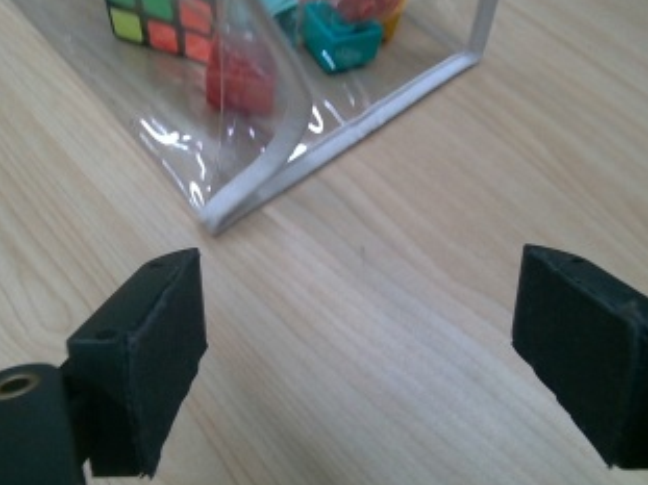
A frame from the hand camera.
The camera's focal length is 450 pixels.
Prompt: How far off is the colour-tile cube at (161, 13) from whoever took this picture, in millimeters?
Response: Estimated at 212 mm.

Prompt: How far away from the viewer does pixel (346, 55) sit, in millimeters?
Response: I'd estimate 238 mm.

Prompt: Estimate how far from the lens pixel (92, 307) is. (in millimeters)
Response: The camera is 164 mm from pixel (92, 307).

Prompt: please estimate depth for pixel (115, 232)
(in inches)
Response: Pixel (115, 232) sits about 7.1 in away.

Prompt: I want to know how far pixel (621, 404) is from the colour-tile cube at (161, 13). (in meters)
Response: I get 0.230 m.

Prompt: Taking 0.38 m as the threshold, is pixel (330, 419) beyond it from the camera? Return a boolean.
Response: false

